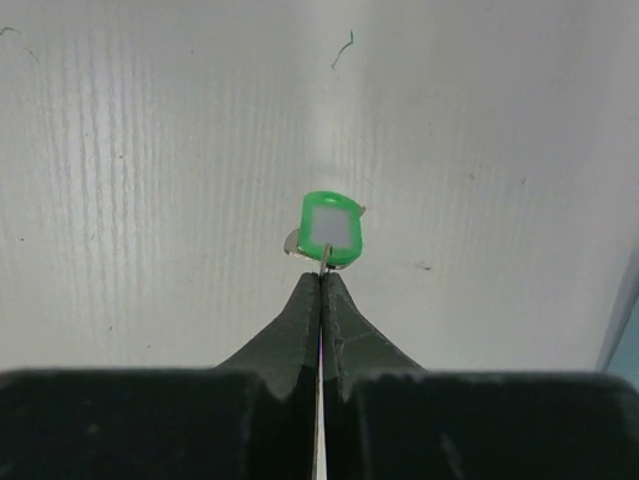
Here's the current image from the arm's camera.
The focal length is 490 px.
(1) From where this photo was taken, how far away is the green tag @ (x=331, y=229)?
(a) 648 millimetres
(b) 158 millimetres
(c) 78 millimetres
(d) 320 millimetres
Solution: (b)
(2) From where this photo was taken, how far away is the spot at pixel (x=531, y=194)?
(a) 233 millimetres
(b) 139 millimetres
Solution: (a)
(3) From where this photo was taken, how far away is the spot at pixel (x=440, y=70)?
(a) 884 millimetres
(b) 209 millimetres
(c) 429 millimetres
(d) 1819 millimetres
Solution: (b)
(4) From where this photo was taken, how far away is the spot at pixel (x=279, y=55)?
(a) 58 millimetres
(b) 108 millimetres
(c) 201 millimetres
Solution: (c)
